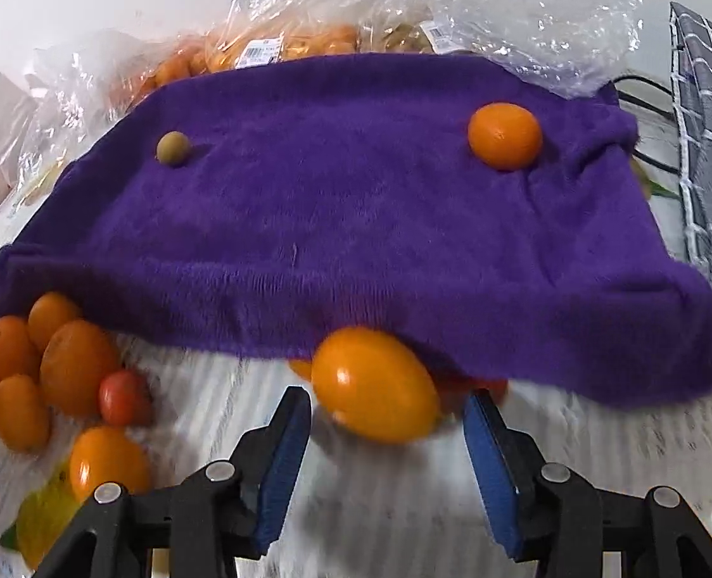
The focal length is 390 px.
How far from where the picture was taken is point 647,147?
202 millimetres

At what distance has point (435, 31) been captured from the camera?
10.39 inches

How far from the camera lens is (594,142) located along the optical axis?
0.500ft

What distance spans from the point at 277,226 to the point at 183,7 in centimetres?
42.3

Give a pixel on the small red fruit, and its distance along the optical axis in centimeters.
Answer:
(125,397), 12.2 centimeters

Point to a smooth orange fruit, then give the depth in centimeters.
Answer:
[376, 394], 10.7 centimeters

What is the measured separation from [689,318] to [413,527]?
0.356 feet

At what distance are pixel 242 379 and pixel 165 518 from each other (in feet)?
0.254

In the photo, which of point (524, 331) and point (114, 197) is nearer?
point (524, 331)

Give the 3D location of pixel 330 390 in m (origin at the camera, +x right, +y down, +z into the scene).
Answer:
(-0.007, 0.029, 0.109)

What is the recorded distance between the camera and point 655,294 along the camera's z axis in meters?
0.094

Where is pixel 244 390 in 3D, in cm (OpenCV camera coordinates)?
(-4.2, 3.8, 13.8)

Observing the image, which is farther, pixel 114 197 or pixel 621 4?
pixel 114 197

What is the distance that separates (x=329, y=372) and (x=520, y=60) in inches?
8.94

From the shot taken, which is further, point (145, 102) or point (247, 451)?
point (145, 102)

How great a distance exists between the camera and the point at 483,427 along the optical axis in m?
0.092

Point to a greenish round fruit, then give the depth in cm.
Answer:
[172, 147], 22.8 cm

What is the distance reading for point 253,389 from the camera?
138 mm

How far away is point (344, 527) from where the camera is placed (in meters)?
0.103

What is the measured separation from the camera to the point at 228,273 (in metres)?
0.122

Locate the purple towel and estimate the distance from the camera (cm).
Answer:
(353, 223), 17.6 cm
